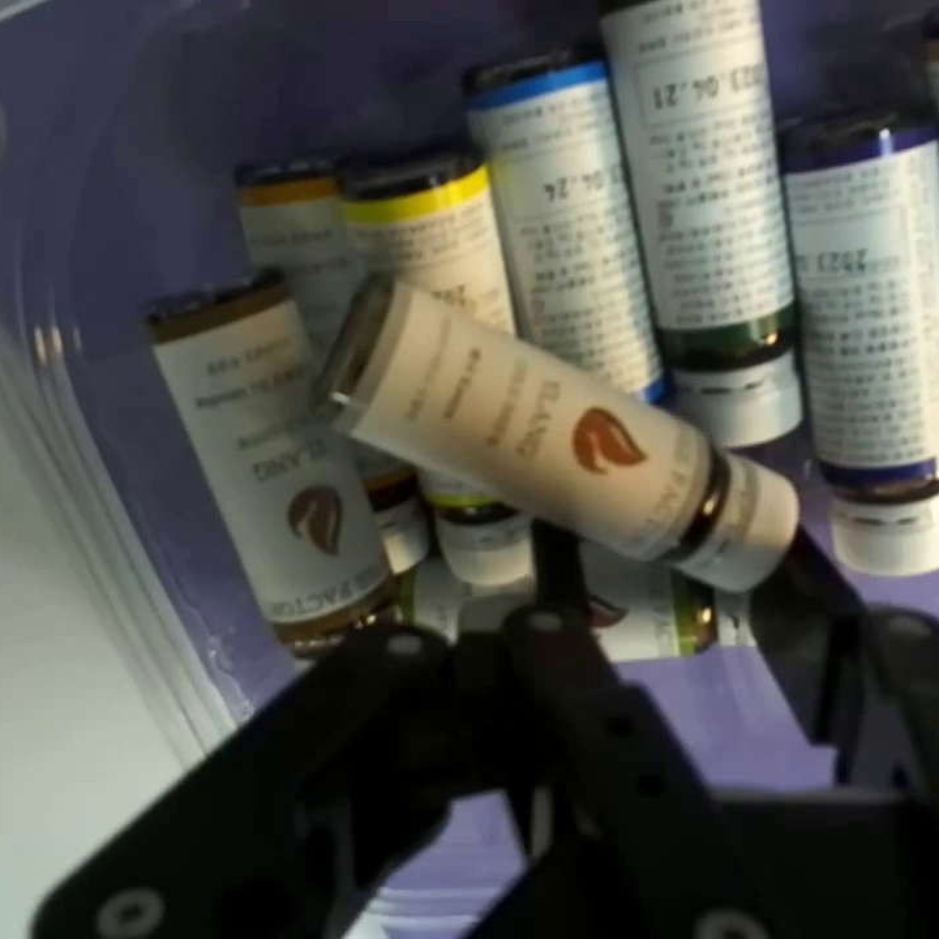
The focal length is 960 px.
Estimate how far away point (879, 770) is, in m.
0.107
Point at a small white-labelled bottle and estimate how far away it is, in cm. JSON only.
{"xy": [861, 154], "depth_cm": 14.4}
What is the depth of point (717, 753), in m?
0.202
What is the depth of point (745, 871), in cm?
7.6
